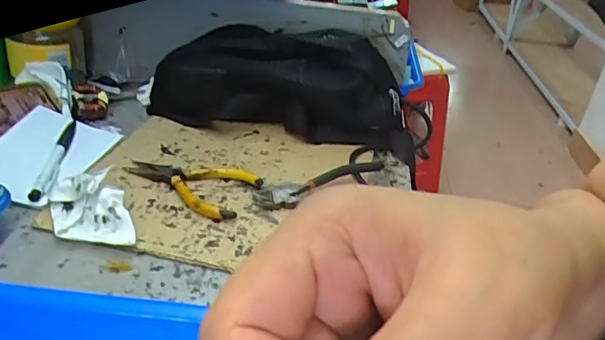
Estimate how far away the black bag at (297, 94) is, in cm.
56.3
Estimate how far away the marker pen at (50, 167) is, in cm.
48.6
